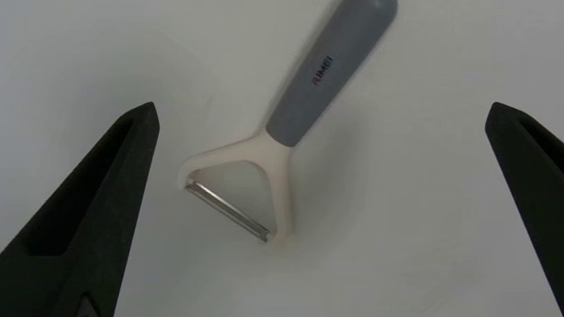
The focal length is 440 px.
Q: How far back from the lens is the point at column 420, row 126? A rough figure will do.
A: Approximately 21 cm.
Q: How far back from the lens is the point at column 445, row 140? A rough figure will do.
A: Approximately 21 cm.
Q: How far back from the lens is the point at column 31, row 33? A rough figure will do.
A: Approximately 23 cm.
